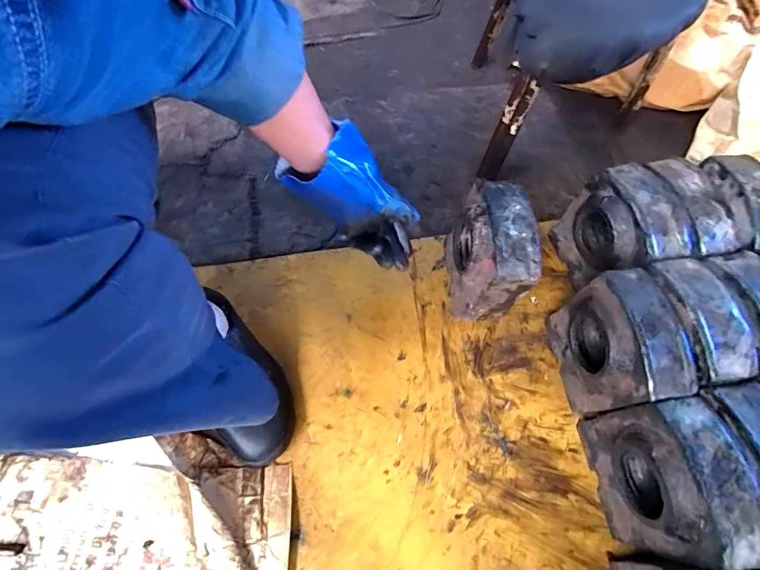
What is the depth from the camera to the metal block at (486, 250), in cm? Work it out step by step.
Opposite edges: (488, 180), (488, 317)
Actual span across the line of sight ≈ 20.2 cm
Span in pixels = 317 − 180 = 137 px
Focal length ≈ 400 px
Depth = focal length × actual span / span in pixels = 400 × 20.2 / 137 = 59.0 cm
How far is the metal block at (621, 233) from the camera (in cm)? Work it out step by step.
Opposite edges: (551, 242), (681, 202)
Actual span across the line of sight ≈ 20.7 cm
Span in pixels = √((681 − 551)² + (242 − 202)²) = 136 px
Depth = focal length × actual span / span in pixels = 400 × 20.7 / 136 = 60.9 cm
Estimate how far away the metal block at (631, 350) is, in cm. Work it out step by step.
Opposite edges: (603, 273), (638, 404)
Actual span across the line of sight ≈ 18.1 cm
Span in pixels = √((638 − 603)² + (404 − 273)²) = 136 px
Depth = focal length × actual span / span in pixels = 400 × 18.1 / 136 = 53.2 cm
